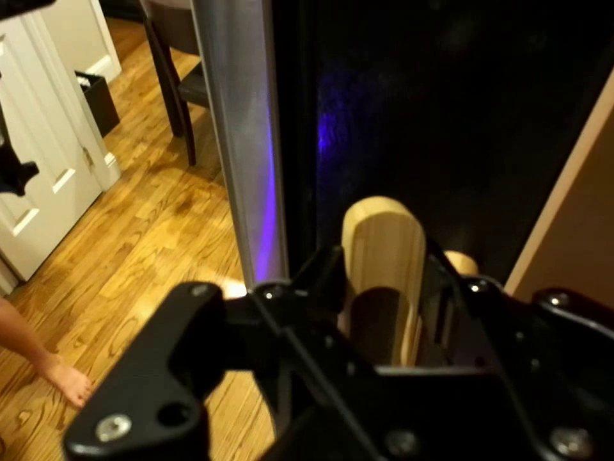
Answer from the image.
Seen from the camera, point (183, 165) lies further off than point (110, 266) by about 431 millimeters.
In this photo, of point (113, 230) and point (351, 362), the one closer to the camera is point (351, 362).
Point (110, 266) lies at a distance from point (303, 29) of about 2039 millimeters.
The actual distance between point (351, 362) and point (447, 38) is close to 153 millimeters.
